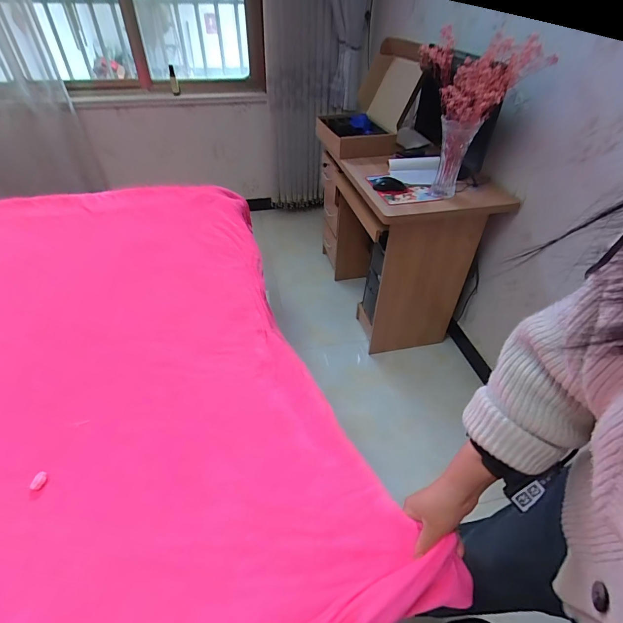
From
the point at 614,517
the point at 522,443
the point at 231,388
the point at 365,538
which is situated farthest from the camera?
the point at 231,388

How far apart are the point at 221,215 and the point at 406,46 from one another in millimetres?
925

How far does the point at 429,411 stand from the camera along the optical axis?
5.125 ft

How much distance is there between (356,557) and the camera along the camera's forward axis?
19.04 inches

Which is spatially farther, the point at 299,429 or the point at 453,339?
the point at 453,339

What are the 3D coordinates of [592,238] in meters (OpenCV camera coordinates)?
(0.890, -0.231, 1.122)

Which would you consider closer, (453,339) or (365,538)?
(365,538)

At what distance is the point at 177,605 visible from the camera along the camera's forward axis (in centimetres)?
50.0

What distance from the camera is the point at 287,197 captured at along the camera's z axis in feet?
8.853

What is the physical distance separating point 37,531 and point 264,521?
0.428 metres

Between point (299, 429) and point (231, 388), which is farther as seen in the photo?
point (231, 388)

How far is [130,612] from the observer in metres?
0.512

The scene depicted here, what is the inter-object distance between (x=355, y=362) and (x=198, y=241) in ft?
3.177

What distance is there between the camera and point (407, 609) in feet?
1.496

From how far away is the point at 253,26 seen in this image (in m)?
2.277

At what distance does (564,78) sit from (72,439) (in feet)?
4.615

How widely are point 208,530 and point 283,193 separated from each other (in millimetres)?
2421

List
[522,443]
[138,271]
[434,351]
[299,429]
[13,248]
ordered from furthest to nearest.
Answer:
[434,351], [13,248], [138,271], [299,429], [522,443]

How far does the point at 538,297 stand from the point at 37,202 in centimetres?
215.8

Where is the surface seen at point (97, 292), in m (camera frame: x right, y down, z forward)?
(-0.677, -0.059, 1.120)

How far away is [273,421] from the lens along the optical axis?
26.92 inches

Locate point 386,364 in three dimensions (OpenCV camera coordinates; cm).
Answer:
(36.5, 25.7, 172.8)

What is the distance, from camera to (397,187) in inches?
50.00
